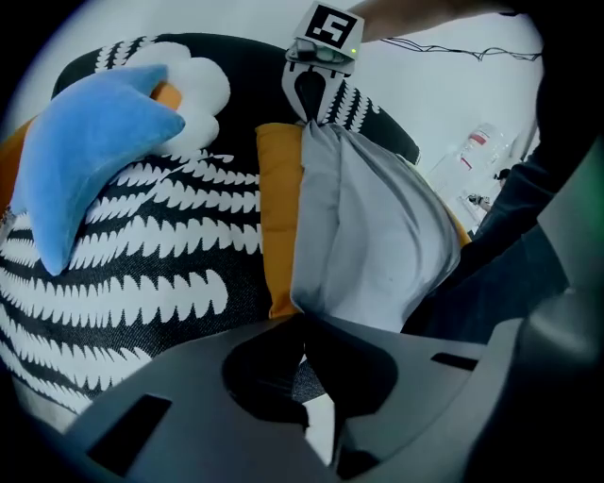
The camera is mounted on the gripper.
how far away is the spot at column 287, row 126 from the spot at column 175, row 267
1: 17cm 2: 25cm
2
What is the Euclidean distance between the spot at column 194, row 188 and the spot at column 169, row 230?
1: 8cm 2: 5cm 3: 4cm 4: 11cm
1
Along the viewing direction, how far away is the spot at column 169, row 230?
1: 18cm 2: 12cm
2
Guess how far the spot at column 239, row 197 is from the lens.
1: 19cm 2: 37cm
1
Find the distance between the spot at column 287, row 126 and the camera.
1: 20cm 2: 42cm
1
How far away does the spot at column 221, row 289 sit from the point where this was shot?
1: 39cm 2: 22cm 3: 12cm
3
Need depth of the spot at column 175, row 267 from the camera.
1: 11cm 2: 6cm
1
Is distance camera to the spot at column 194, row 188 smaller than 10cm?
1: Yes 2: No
2
